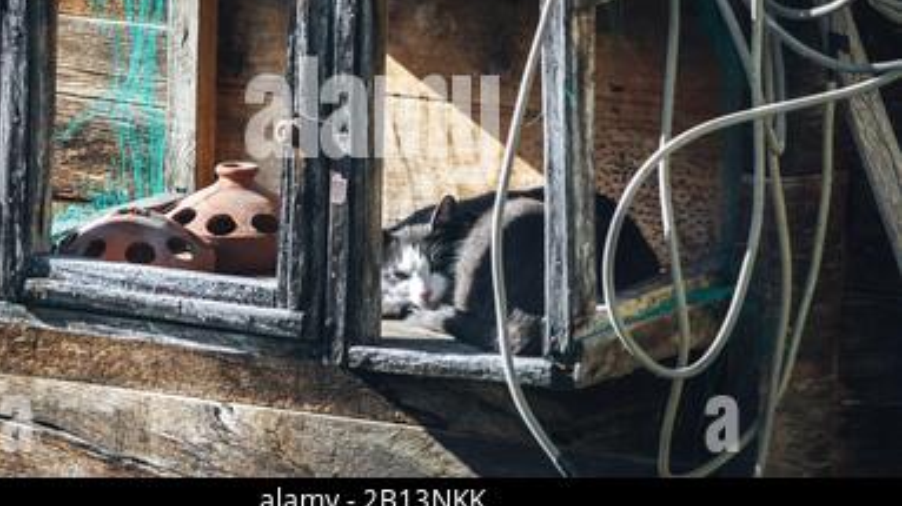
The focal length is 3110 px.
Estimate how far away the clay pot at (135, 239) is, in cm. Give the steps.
Edge pixels: (59, 241), (215, 257)
Actual size: about 28.8 cm
Size in pixels = sqrt((215 - 59)^2 + (257 - 241)^2) = 157 px
Depth = focal length * actual size / size in pixels = 3110 * 28.8 / 157 = 570.5 cm
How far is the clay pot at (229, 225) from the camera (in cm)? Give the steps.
Edge pixels: (226, 161), (226, 273)
Actual size: about 21.1 cm
Size in pixels = 273 - 161 = 112 px
Depth = focal length * actual size / size in pixels = 3110 * 21.1 / 112 = 585.9 cm
